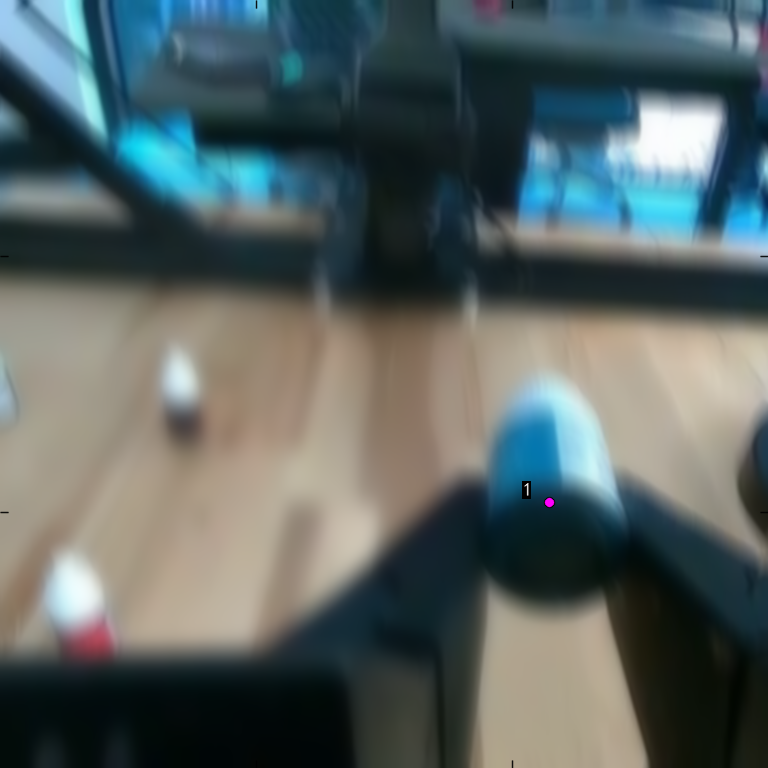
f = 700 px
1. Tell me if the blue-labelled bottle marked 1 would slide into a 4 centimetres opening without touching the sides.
Yes
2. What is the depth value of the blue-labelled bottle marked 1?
Approximately 9 centimetres
